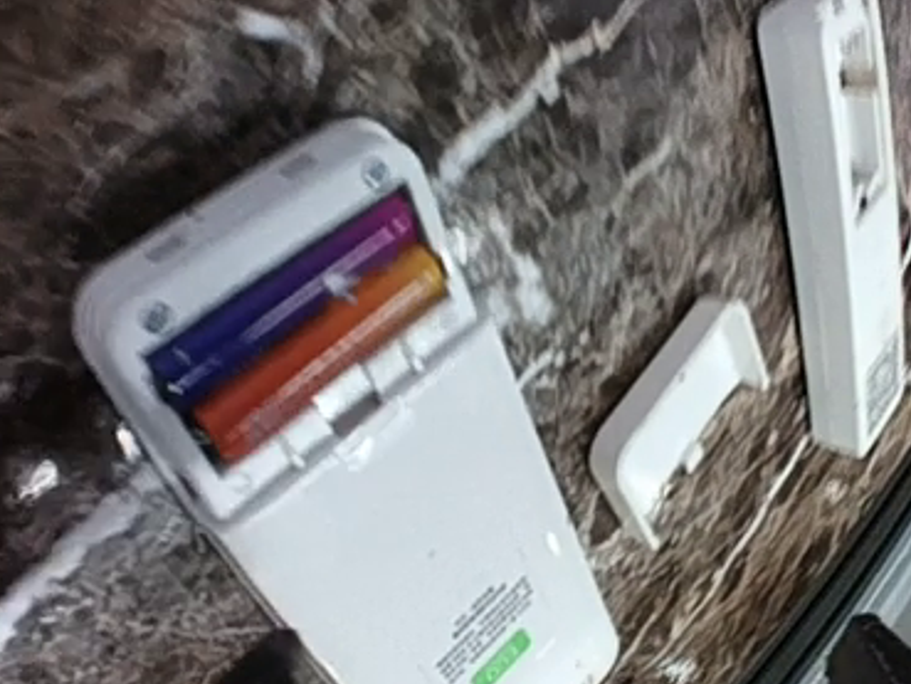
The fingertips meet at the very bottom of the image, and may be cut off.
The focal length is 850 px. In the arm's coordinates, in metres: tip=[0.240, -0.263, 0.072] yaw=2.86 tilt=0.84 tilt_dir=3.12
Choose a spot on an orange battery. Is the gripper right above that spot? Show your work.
Orange battery: pixel (248, 413)
Spot straight below the gripper: (372, 540)
Gap right in the image ≈ -0.015 m
Gap up in the image ≈ 0.027 m
Image right, in the arm's axes = (cos(yaw), sin(yaw)) = (cos(2.86), sin(2.86)) = (-0.961, 0.278)
Image up, in the arm's axes = (-sin(yaw), cos(yaw)) = (-0.278, -0.961)
Move = gap right * image right + gap up * image up = -0.015 * (-0.961, 0.278) + 0.027 * (-0.278, -0.961) = (0.007, -0.030) m
Target = tip + move = (0.240, -0.263) + (0.007, -0.030) = (0.247, -0.293) m
Length of the move = sqrt(0.007^2 + (-0.030)^2) = 0.031 m
Lined up (within 0.02 m)? 0.031 >= 0.02, so no
